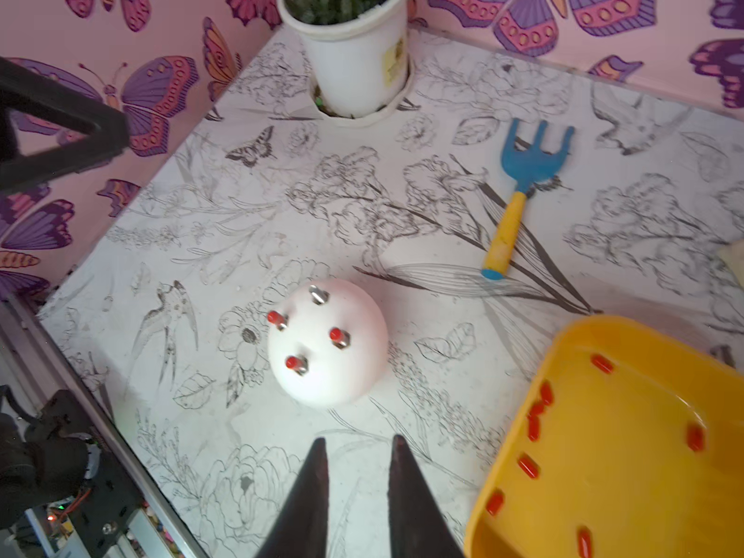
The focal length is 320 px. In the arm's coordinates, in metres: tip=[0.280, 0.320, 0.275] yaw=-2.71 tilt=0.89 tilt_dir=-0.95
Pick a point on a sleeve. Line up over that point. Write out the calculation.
Sleeve: at (527, 465)
Spot straight below the gripper: (415, 432)
Offset right in the picture ≈ 0.102 m
Offset up in the picture ≈ -0.025 m
Picture right, in the arm's axes = (cos(yaw), sin(yaw)) = (cos(-2.71), sin(-2.71)) = (-0.908, -0.418)
Picture up, in the arm's axes = (-sin(yaw), cos(yaw)) = (0.418, -0.908)
Move = offset right × picture right + offset up × picture up = 0.102 × (-0.908, -0.418) + (-0.025) × (0.418, -0.908) = (-0.103, -0.020) m
New position = tip + move = (0.280, 0.320) + (-0.103, -0.020) = (0.177, 0.300) m
Distance to move = √((-0.103)² + (-0.020)²) = 0.105 m
Lined up to begin with (within 0.02 m)? 0.105 ≥ 0.02, so no
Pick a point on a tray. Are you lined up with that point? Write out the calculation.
Tray: at (635, 486)
Spot straight below the gripper: (415, 432)
Offset right in the picture ≈ 0.188 m
Offset up in the picture ≈ -0.038 m
Picture right, in the arm's axes = (cos(yaw), sin(yaw)) = (cos(-2.71), sin(-2.71)) = (-0.908, -0.418)
Picture up, in the arm's axes = (-sin(yaw), cos(yaw)) = (0.418, -0.908)
Move = offset right × picture right + offset up × picture up = 0.188 × (-0.908, -0.418) + (-0.038) × (0.418, -0.908) = (-0.187, -0.044) m
New position = tip + move = (0.280, 0.320) + (-0.187, -0.044) = (0.093, 0.276) m
Distance to move = √((-0.187)² + (-0.044)²) = 0.192 m
Lined up (within 0.02 m)? 0.192 ≥ 0.02, so no
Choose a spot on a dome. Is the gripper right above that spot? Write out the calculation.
Dome: at (342, 381)
Spot straight below the gripper: (415, 432)
Offset right in the picture ≈ -0.051 m
Offset up in the picture ≈ 0.038 m
Picture right, in the arm's axes = (cos(yaw), sin(yaw)) = (cos(-2.71), sin(-2.71)) = (-0.908, -0.418)
Picture up, in the arm's axes = (-sin(yaw), cos(yaw)) = (0.418, -0.908)
Move = offset right × picture right + offset up × picture up = -0.051 × (-0.908, -0.418) + 0.038 × (0.418, -0.908) = (0.062, -0.013) m
New position = tip + move = (0.280, 0.320) + (0.062, -0.013) = (0.342, 0.307) m
Distance to move = √(0.062² + (-0.013)²) = 0.063 m
Lined up (within 0.02 m)? 0.063 ≥ 0.02, so no
